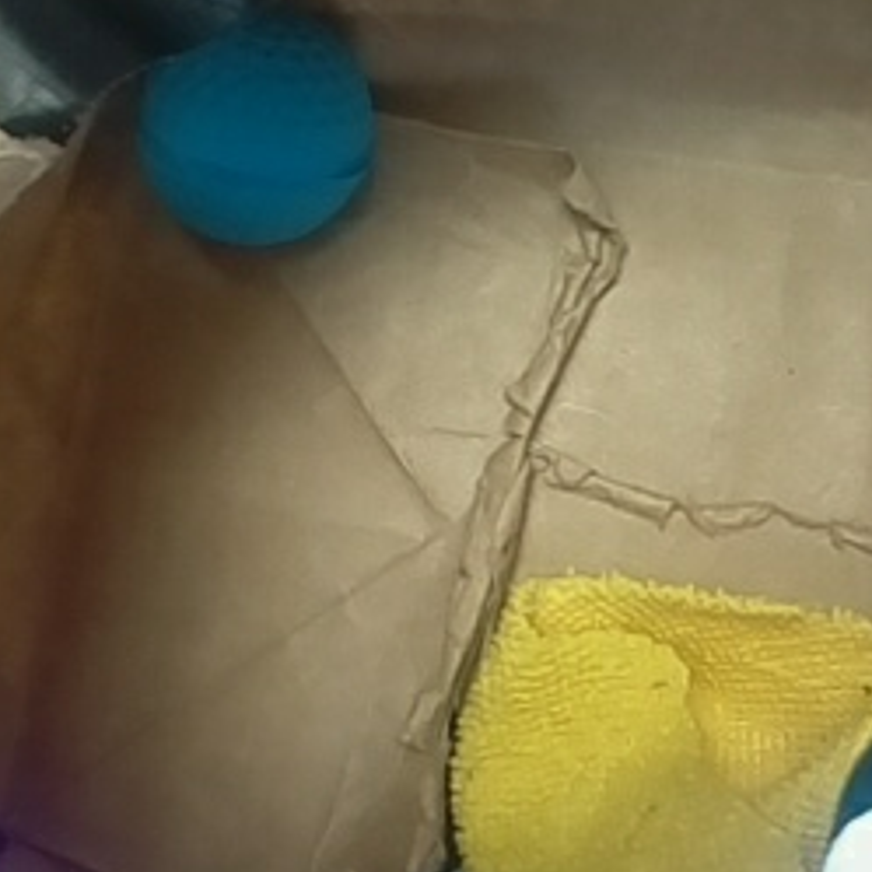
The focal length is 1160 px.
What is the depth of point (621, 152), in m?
0.20
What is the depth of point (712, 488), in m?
0.20
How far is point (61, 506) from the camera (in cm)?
22.2
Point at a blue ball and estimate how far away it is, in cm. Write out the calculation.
Pixel: (260, 113)
Edges: (158, 191), (365, 80)
Size in pixels = √((365 - 158)² + (191 - 80)²) = 235 px
Real size ≈ 3.9 cm
Distance from the camera = focal length · real size / size in pixels = 1160 · 3.9 / 235 = 19.3 cm
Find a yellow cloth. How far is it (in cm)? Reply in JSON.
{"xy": [660, 744], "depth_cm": 16.5}
